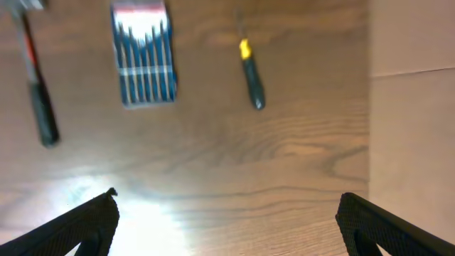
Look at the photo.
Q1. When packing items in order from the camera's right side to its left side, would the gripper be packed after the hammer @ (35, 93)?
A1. No.

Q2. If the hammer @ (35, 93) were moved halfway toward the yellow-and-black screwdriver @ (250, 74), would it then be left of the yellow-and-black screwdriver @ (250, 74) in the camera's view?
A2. Yes.

